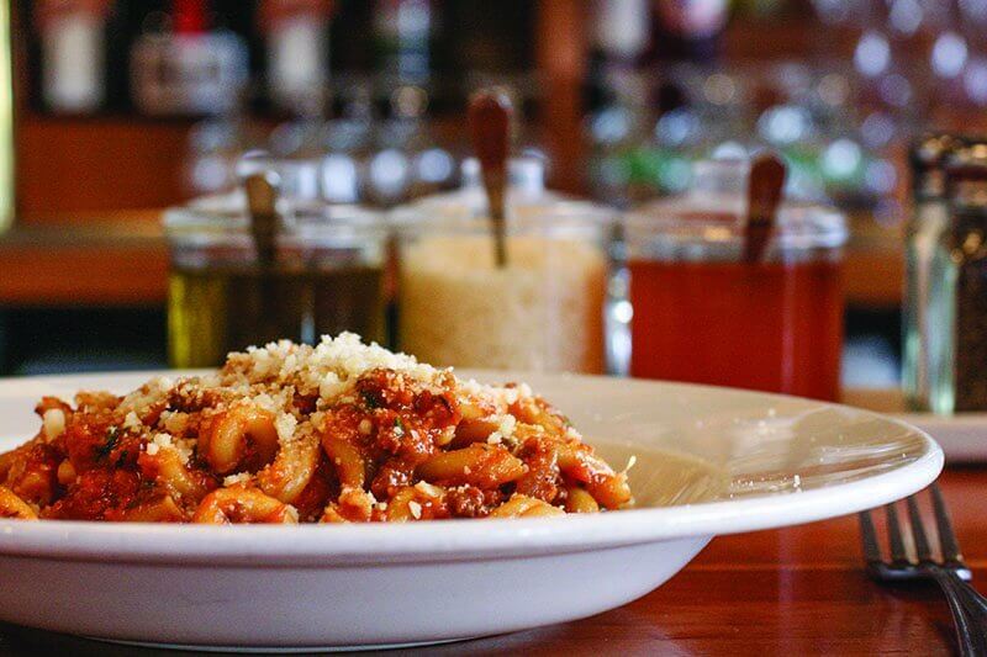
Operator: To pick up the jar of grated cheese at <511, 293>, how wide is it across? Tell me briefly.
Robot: Around 8.6 cm, I'd say.
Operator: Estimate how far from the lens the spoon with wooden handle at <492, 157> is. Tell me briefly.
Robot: 86.2 cm from the camera.
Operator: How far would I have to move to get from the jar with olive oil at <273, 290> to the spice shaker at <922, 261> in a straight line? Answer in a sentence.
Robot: My estimate is 26.7 cm.
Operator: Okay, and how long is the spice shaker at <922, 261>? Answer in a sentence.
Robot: I'd say 11.3 cm.
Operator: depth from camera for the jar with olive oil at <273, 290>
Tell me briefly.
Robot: 88.7 cm from the camera.
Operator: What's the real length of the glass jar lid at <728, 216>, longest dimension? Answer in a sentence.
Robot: That's around 9.0 cm.
